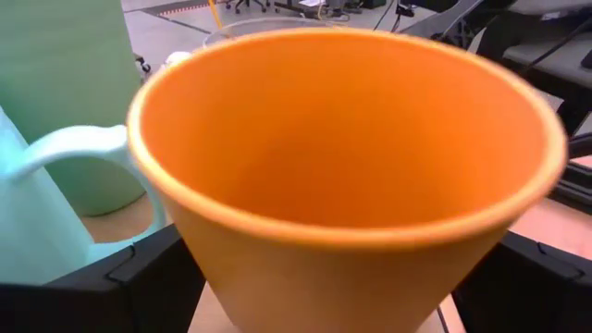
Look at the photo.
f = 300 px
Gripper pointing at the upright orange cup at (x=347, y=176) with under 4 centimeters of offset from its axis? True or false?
True.
